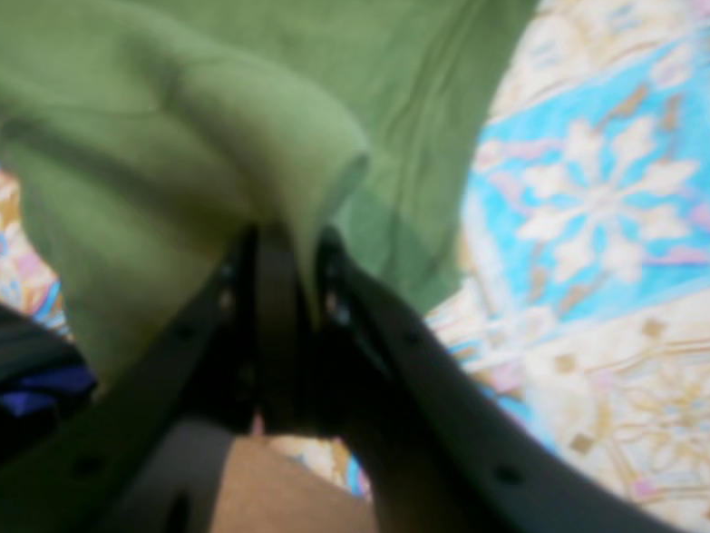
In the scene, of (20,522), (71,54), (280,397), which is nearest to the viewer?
(20,522)

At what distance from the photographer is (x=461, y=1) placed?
0.655 feet

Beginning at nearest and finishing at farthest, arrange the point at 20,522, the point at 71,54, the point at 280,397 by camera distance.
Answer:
the point at 20,522 < the point at 280,397 < the point at 71,54

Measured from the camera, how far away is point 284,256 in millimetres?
100

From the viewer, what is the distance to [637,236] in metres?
0.20

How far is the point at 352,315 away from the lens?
0.305 ft

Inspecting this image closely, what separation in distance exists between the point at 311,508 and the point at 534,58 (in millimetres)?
1007

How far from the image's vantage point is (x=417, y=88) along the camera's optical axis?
191 millimetres

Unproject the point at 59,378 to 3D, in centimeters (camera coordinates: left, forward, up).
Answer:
(29.8, 46.3, -11.3)

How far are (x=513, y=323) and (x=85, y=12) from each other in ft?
0.67

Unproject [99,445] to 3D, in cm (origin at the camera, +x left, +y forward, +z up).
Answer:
(3.1, 5.7, -2.2)

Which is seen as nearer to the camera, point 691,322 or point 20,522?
point 20,522

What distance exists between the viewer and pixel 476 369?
0.694 feet

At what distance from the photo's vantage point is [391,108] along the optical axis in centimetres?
19.1

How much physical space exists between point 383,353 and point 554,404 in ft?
0.50

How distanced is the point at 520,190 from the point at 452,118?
0.135 feet

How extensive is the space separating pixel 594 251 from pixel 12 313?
17.26 inches

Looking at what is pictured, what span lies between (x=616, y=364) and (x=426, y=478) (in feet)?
0.54

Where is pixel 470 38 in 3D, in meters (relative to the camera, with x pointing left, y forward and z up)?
(-0.042, 0.197, 0.085)

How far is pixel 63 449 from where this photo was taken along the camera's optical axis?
0.06 meters

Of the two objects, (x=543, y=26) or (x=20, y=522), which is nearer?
(x=20, y=522)

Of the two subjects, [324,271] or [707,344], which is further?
[707,344]

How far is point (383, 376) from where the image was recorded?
0.259ft
